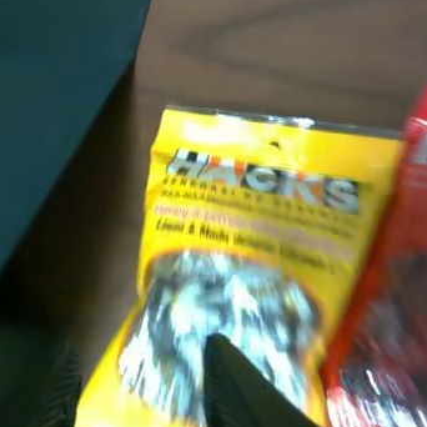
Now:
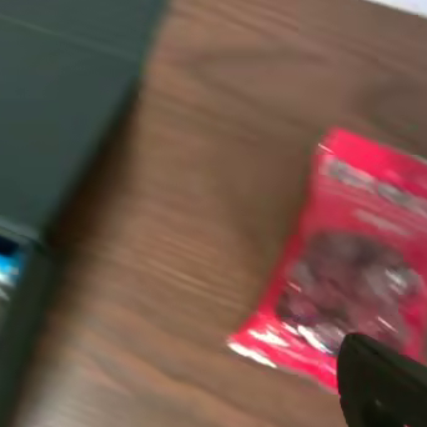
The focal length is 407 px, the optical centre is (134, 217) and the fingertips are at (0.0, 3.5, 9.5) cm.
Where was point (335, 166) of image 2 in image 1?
out of view
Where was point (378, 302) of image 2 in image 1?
out of view
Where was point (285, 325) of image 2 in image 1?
[363, 410]
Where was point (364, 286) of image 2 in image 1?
out of view
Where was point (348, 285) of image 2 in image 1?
out of view
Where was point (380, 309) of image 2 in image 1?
out of view
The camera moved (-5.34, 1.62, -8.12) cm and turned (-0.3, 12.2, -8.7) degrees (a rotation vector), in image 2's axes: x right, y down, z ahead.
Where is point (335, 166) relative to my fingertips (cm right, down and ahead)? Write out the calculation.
In image 1: out of view, so can't triangulate
Estimated depth ~ 27.2 cm
Right of the camera = (x - centre x) * depth / focal length = (335 - 134) * 27.2 / 407 = 13.4 cm
Down from the camera = (y - centre y) * depth / focal length = (166 - 217) * 27.2 / 407 = -3.4 cm
Offset = (right, down, depth) - fingertips = (13.4, -3.4, 27.2) - (0.0, 3.5, 9.5) = (13.4, -6.9, 17.7) cm
Between the fingers? no
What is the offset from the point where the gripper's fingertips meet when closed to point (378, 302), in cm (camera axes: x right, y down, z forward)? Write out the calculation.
In image 1: out of view, so can't triangulate
Estimated depth ~ 24.4 cm
Right of the camera ~ 14.8 cm
Down from the camera ~ 5.2 cm
Offset = (right, down, depth) - fingertips = (14.8, 5.2, 24.4) - (0.0, 3.5, 9.5) = (14.8, 1.7, 14.9) cm
Between the fingers? no
